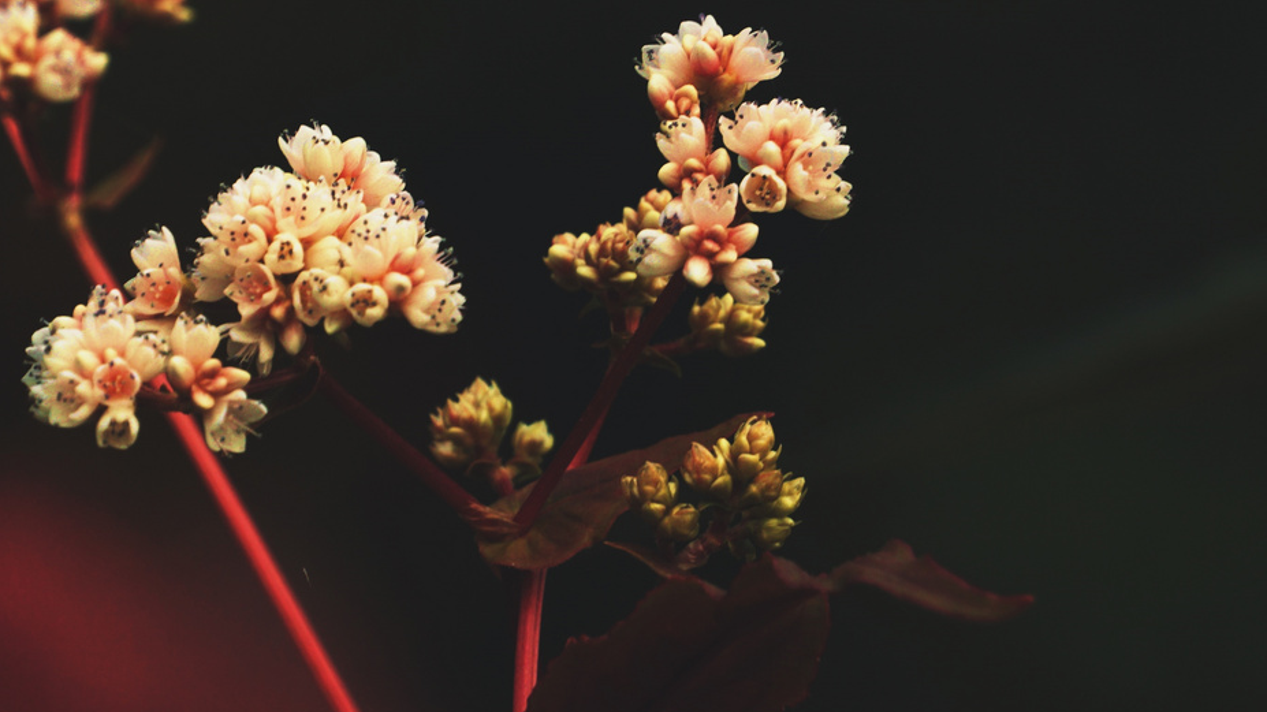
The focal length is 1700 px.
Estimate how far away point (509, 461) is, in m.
0.103
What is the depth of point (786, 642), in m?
0.086
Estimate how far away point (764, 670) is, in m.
0.087
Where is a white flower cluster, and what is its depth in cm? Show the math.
Location: (265, 274)
Endpoints: (34, 403), (413, 204)
Span in the image = sqrt((413 - 34)^2 + (403 - 204)^2) = 428 px
Physical span ≈ 2.2 cm
Depth = focal length * physical span / span in the image = 1700 * 2.2 / 428 = 8.7 cm
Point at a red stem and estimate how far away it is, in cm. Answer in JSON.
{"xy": [300, 623], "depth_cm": 10.6}
